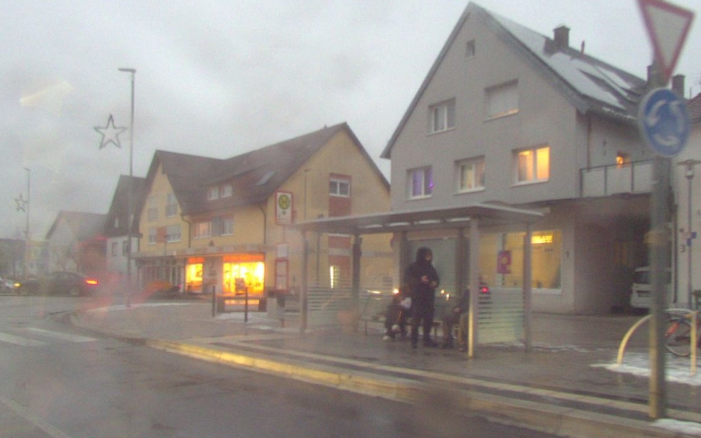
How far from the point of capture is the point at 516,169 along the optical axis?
25494 mm

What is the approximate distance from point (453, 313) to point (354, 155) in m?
36.3

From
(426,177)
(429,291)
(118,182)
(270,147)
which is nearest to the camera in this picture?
(429,291)

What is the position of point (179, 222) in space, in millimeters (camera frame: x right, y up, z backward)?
(-14322, -268, -52525)

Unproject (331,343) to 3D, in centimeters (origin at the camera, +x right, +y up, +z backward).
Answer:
(-36, -220, -1138)

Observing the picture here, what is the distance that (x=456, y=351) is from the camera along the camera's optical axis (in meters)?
10.7

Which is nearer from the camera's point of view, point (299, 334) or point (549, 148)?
point (299, 334)

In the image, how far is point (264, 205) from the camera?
4195cm

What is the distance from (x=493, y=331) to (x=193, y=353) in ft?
16.7

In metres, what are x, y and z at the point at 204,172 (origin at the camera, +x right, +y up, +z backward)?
(-13.13, 4.03, -56.86)

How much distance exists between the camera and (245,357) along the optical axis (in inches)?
375

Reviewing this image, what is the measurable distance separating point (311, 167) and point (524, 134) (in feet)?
69.8

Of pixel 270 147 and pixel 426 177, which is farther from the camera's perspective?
pixel 270 147

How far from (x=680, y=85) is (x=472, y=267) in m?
6.65

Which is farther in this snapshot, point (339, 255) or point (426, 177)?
point (339, 255)

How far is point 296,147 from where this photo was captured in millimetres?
48321

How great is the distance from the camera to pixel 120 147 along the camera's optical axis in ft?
73.5

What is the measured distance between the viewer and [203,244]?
48.7 metres

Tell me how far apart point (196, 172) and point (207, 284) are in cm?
1276

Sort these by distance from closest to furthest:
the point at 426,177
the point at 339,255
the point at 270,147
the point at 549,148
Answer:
1. the point at 549,148
2. the point at 426,177
3. the point at 339,255
4. the point at 270,147

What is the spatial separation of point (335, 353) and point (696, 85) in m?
6.11

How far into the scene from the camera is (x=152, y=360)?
10315mm

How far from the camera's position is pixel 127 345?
1238 cm
